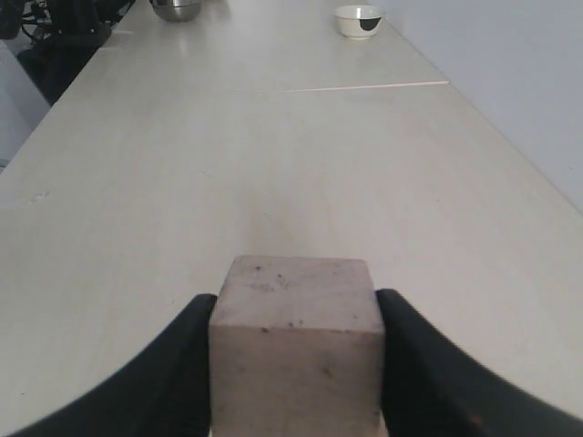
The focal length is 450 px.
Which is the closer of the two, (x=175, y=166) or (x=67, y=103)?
(x=175, y=166)

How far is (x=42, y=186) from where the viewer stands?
1.879ft

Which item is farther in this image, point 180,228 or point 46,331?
point 180,228

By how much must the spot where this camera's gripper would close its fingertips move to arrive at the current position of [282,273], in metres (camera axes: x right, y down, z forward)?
(-0.003, -0.014, 0.002)

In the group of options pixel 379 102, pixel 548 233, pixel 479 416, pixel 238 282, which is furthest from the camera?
pixel 379 102

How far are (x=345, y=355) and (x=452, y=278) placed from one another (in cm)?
38.6

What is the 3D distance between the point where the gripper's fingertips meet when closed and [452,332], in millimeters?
311

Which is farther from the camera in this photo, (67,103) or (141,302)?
(67,103)

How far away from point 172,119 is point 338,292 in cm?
65.5

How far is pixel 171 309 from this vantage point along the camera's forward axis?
0.411m

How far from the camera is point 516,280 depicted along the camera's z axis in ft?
1.427

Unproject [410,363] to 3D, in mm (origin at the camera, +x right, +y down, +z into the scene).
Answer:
(23, 32, 87)

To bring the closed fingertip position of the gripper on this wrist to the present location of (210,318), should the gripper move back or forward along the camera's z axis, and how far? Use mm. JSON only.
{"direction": "back", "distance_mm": 17}

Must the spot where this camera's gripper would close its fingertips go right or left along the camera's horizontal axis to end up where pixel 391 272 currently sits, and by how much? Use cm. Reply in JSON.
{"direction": "right", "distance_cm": 9.9}

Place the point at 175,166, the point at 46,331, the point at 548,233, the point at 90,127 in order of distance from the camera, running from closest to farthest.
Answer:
the point at 46,331, the point at 548,233, the point at 175,166, the point at 90,127

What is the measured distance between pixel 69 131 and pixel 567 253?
67.8 centimetres

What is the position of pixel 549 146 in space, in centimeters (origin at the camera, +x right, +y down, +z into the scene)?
(32.2, -6.8, 56.2)

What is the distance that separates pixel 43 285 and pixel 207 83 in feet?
1.652

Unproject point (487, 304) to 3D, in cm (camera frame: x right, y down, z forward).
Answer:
(18.0, 9.5, 41.2)

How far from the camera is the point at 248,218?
515mm

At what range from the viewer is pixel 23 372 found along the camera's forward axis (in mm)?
362

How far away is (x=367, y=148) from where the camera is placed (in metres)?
0.636

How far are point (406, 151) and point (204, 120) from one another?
1.035 feet

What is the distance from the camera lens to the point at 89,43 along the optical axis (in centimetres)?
103.6

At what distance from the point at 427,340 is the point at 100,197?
1.745 ft

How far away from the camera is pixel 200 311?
0.342 ft

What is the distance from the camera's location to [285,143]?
0.651m
